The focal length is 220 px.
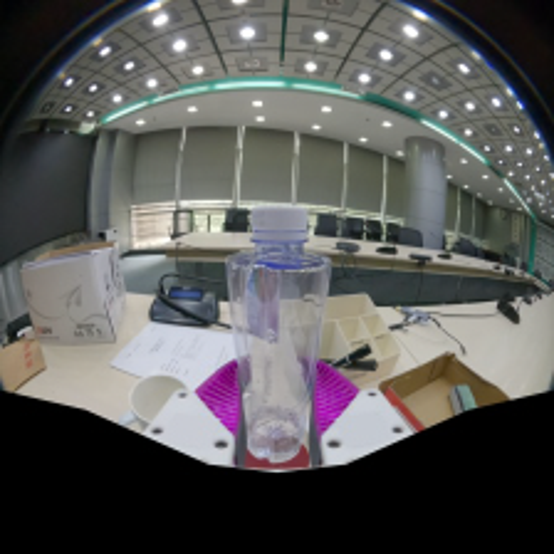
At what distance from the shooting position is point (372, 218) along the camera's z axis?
5.50m

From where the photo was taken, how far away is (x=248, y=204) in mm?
4797

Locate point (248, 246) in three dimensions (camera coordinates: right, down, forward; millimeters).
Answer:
(-237, -237, 1702)

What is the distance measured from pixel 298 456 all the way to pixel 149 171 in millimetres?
5554

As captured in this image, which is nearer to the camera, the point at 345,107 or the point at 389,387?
the point at 389,387

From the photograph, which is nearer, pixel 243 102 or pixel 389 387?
pixel 389 387

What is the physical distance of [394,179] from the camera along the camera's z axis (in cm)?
523.9

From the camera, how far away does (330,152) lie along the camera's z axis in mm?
4725

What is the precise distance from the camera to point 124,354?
359mm

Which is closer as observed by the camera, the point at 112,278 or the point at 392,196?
the point at 112,278

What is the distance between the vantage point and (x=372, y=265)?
1661 millimetres

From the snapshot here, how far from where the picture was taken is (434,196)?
3.16 metres

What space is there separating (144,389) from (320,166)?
219.00 inches

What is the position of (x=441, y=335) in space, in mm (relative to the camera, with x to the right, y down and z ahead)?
(508, 184, 506)

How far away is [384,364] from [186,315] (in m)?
0.48

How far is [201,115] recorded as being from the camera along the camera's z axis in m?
3.23

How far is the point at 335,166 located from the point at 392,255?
411.3 cm

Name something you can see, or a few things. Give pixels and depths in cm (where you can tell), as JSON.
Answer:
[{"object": "white table", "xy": [100, 372]}, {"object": "cardboard box", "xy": [80, 293]}, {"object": "clear plastic water bottle", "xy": [278, 335]}, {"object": "open box", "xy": [441, 384], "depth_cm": 31.4}]
